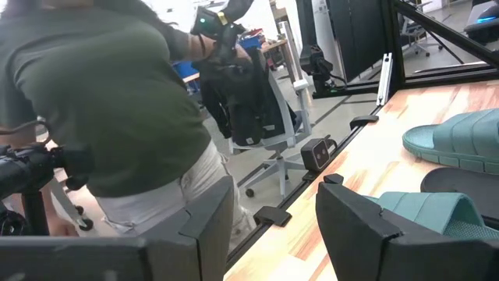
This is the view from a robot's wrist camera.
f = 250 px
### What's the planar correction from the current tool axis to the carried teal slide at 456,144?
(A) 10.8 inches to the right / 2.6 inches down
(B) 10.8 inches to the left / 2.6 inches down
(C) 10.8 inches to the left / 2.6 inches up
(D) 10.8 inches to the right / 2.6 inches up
A

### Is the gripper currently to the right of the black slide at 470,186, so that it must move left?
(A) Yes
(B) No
B

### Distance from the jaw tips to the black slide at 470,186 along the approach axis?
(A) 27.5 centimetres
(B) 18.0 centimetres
B

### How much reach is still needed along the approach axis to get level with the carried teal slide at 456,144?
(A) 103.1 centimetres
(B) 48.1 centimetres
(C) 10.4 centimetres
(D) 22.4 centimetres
D

